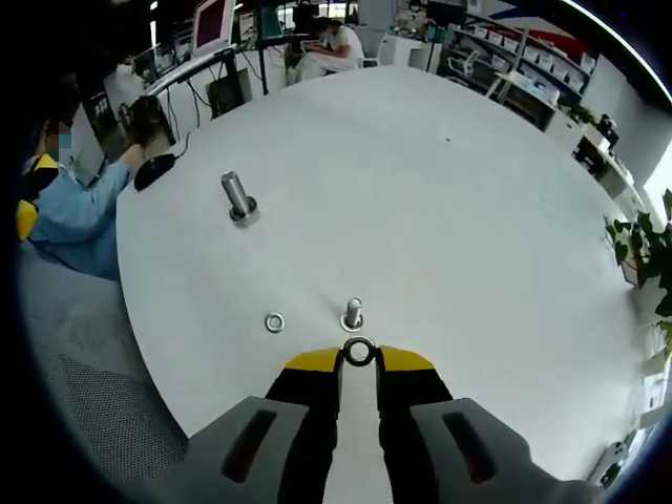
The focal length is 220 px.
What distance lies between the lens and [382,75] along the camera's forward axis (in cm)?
60.8

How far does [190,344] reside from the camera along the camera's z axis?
0.167 m

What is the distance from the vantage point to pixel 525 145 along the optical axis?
1.402 feet

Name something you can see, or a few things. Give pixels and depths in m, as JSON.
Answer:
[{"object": "white table", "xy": [441, 210], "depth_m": 0.266}, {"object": "washer", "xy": [359, 352], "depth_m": 0.177}, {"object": "taller bolt", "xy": [237, 196], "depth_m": 0.211}, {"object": "threaded stud", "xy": [353, 313], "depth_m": 0.152}]

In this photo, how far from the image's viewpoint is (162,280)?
0.199 m

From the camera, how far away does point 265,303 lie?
19.7cm

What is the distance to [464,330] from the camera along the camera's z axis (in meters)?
0.189

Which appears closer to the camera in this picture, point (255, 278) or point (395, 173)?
point (255, 278)

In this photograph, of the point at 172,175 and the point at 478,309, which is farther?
the point at 172,175

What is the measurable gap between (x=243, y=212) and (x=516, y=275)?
33.8 cm

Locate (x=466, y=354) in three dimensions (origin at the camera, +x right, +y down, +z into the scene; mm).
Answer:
(111, 101, 177)

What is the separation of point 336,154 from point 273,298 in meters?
0.230

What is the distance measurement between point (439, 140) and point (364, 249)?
0.950ft

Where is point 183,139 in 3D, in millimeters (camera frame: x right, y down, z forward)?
(-414, -273, 376)

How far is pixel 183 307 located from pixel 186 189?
20.6 centimetres

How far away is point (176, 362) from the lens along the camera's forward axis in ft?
0.506

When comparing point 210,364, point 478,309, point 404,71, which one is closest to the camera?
point 210,364

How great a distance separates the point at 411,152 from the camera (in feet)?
1.082
